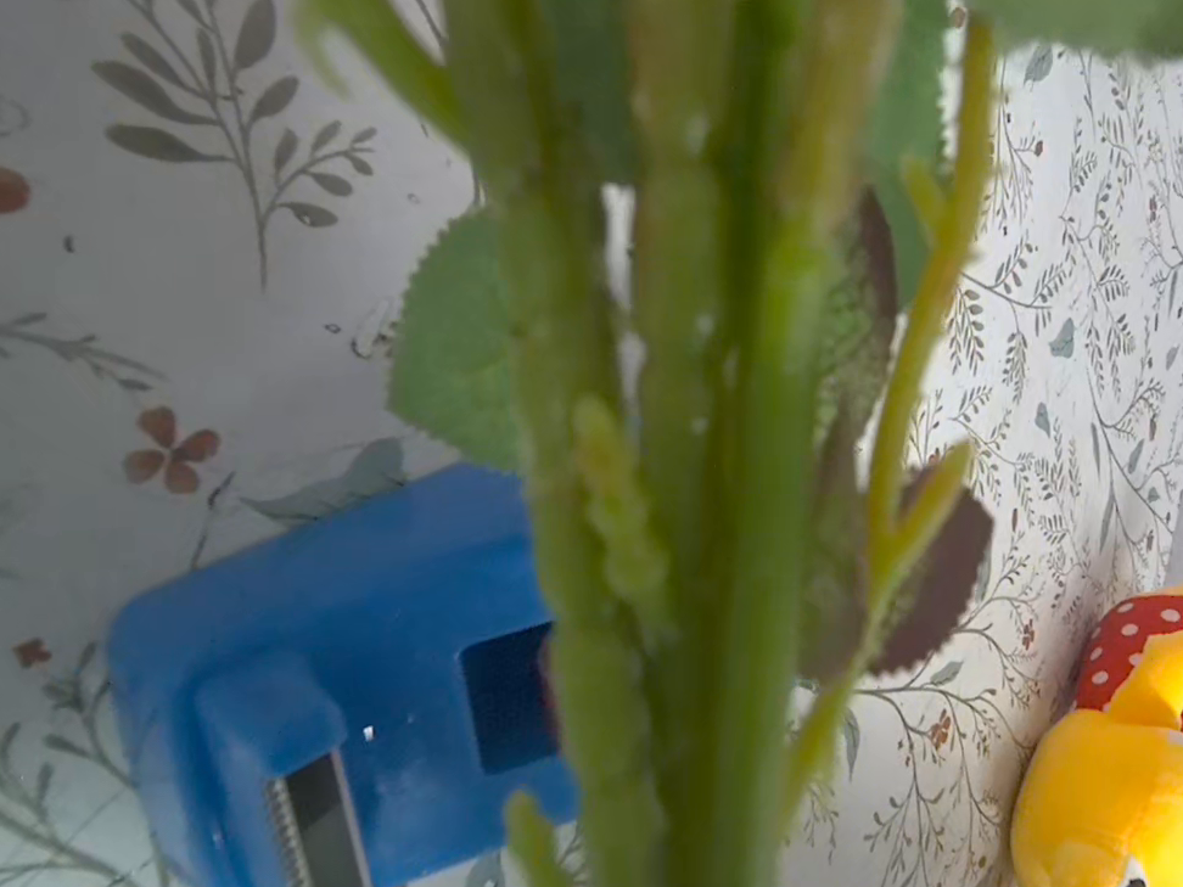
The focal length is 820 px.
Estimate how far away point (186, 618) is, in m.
0.114
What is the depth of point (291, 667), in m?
0.110
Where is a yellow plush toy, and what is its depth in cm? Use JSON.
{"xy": [1121, 815], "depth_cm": 34.0}
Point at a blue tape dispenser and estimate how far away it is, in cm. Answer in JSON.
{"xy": [326, 679], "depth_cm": 11.5}
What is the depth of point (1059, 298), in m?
0.369
